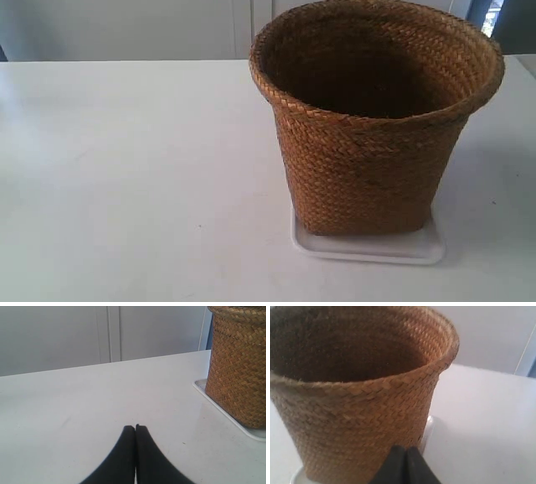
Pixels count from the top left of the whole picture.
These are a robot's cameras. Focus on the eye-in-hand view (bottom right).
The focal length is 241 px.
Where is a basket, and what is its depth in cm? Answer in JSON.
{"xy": [351, 400], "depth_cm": 21.9}
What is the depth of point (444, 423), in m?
0.528
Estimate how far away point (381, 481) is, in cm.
8.3
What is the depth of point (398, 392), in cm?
22.9
